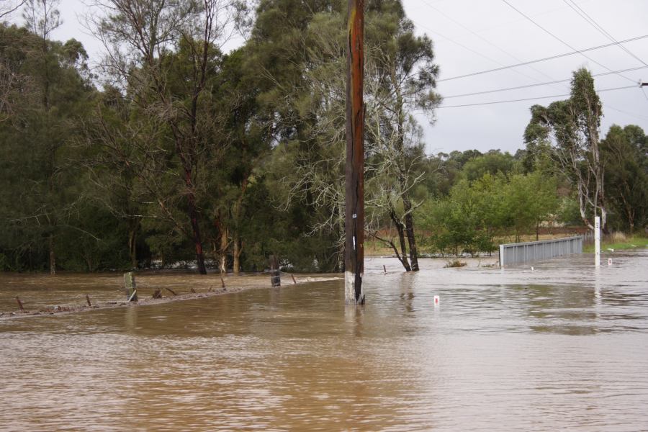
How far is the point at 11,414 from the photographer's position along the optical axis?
873 centimetres

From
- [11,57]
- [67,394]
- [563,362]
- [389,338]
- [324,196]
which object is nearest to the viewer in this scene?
[67,394]

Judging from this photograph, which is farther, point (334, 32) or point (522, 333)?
point (334, 32)

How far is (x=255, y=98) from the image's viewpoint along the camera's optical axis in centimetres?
4684

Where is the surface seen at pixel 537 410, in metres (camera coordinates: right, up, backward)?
(2.44, -2.21, -8.55)

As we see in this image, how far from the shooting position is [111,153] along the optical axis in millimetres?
44906

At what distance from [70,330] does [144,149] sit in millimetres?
29198

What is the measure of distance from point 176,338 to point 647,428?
31.6 ft

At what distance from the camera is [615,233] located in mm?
72688

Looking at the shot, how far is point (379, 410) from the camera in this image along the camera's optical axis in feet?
28.6

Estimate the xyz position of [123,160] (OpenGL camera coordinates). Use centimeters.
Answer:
(-1200, 330, -4484)

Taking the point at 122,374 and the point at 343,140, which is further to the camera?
the point at 343,140

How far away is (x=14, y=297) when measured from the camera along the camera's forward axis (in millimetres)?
28953

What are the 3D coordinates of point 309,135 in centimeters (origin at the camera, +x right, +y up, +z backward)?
(-87, 474, -4428)

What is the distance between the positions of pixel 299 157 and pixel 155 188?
8.77 metres

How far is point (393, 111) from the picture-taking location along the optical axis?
4025 cm

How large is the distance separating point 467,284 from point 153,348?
16.6 m

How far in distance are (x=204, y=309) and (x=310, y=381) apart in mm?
10785

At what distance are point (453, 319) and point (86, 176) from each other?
35.0 m

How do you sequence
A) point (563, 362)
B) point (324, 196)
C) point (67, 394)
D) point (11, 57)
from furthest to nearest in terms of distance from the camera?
1. point (11, 57)
2. point (324, 196)
3. point (563, 362)
4. point (67, 394)

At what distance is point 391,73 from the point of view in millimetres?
41625

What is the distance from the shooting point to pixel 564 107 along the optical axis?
7262 centimetres
